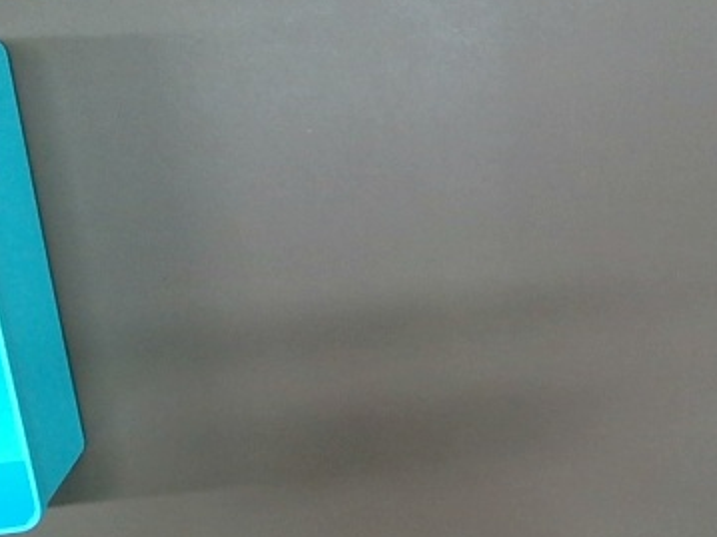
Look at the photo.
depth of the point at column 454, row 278 about 22.4 in
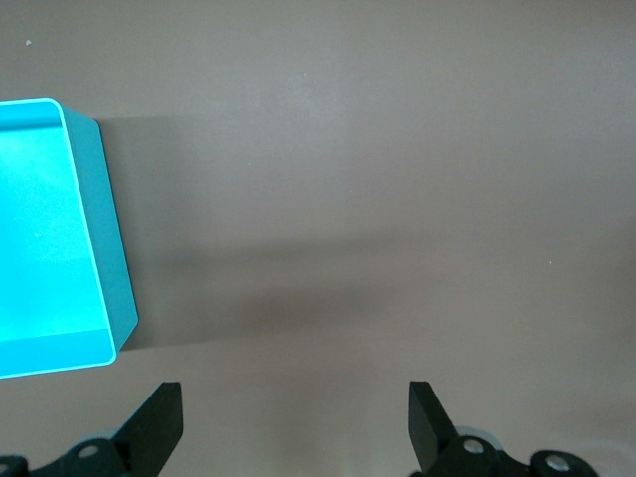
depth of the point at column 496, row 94 about 21.6 in
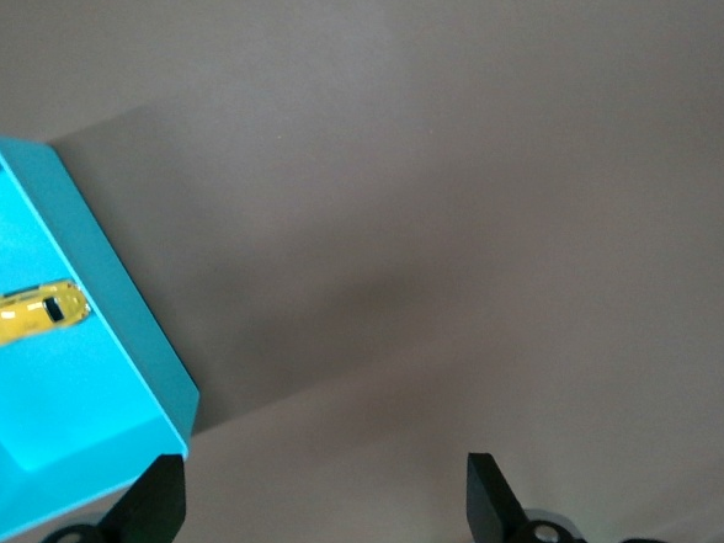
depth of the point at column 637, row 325 about 22.2 in
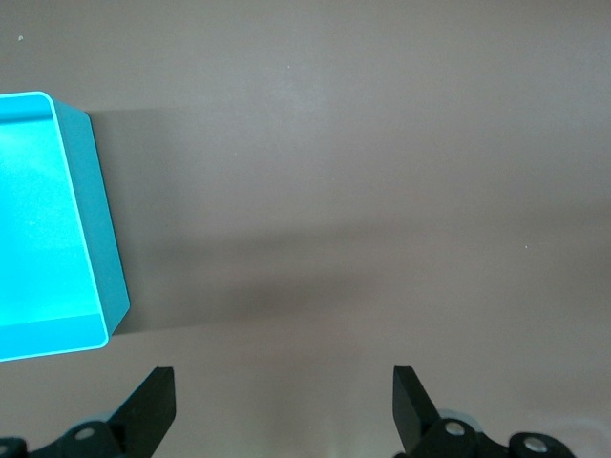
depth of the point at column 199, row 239 about 22.2 in
